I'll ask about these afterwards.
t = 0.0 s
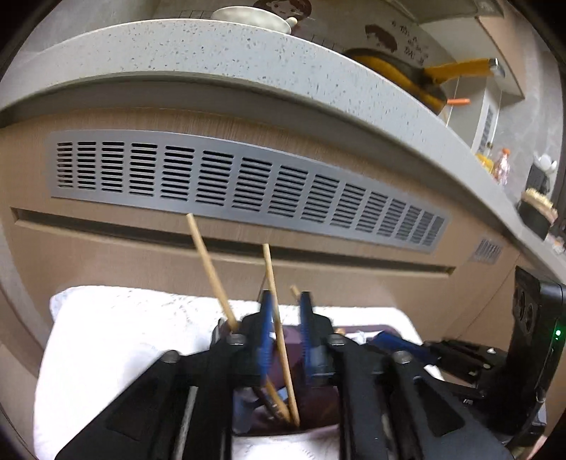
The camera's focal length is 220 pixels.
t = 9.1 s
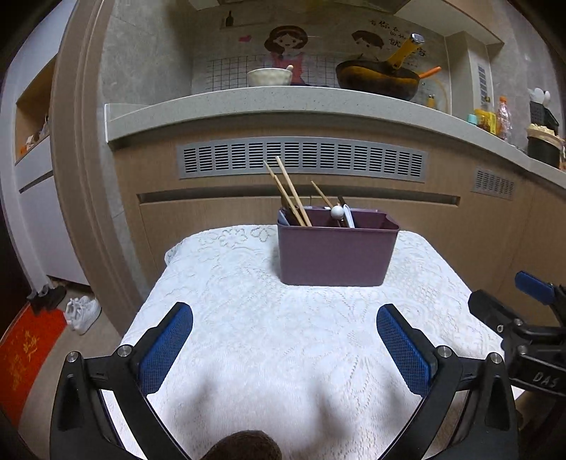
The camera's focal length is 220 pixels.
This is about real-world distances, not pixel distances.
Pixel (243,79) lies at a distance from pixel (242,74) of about 0.028 m.
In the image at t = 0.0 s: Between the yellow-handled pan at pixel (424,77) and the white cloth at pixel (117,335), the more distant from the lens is the yellow-handled pan.
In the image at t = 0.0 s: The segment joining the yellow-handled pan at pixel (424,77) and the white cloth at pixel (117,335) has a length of 0.650 m.
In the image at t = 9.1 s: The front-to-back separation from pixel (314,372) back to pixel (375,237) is 0.085 m.
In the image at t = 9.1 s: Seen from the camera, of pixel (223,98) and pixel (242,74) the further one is pixel (242,74).
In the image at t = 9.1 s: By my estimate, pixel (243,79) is 0.767 m from the camera.
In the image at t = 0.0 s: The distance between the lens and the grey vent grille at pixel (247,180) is 0.198 m.
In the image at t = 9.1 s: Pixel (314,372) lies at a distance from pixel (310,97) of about 0.436 m.
